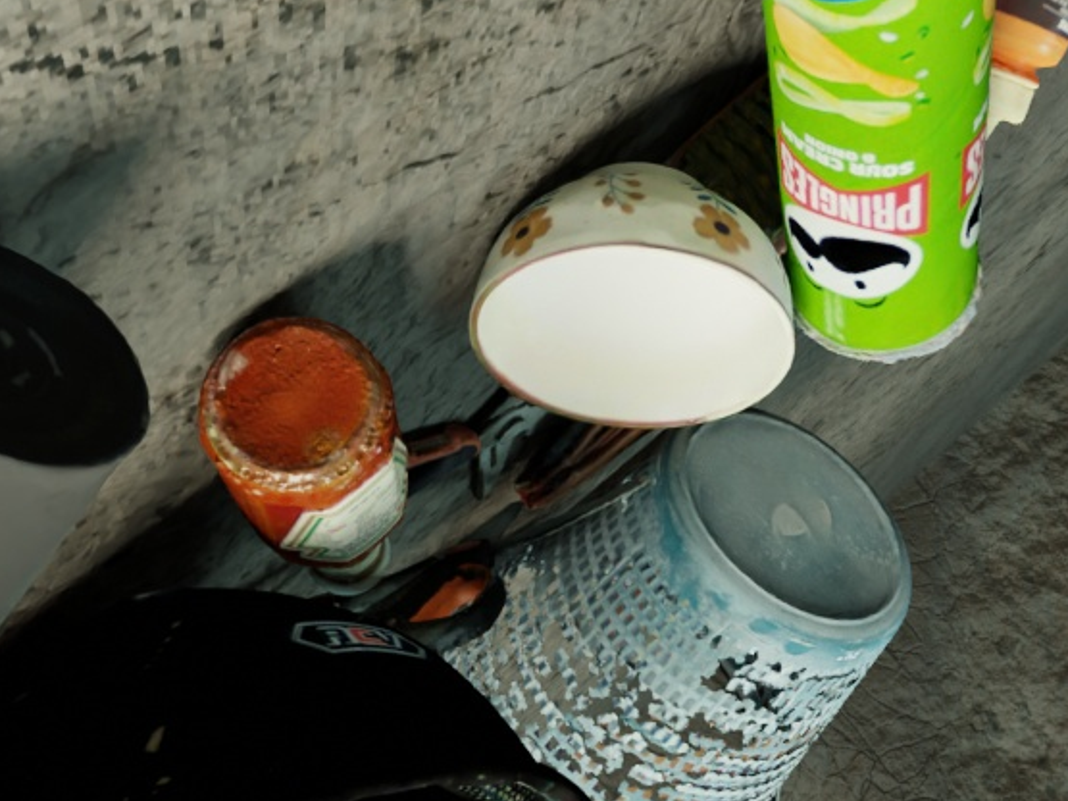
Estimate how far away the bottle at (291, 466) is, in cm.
60.6
